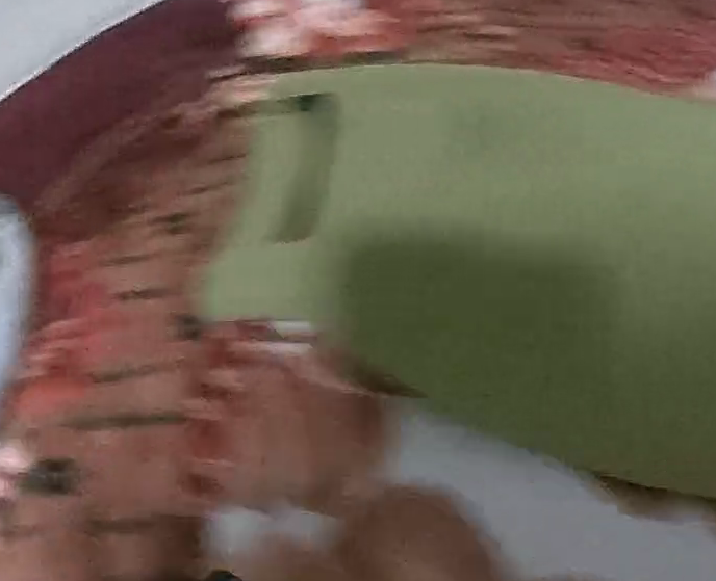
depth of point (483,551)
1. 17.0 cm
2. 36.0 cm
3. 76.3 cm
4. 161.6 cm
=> 1
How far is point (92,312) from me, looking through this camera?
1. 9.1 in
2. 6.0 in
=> 1
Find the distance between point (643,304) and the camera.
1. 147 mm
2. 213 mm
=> 2
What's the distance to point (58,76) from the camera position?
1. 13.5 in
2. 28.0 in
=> 1
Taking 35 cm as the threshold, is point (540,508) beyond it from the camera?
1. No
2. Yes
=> 1
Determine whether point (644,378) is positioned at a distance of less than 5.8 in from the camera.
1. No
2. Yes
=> 1
